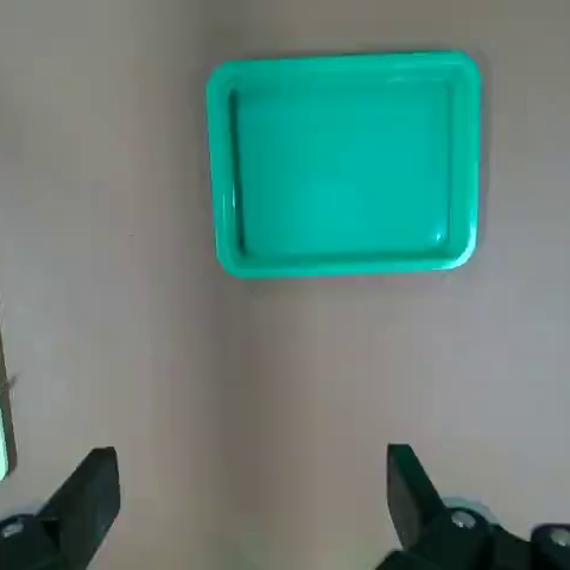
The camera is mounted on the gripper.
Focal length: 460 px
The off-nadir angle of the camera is 10°.
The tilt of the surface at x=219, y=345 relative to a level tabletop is 0°.
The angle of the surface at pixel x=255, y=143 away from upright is 90°.
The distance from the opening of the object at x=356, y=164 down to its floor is 0.027 m.
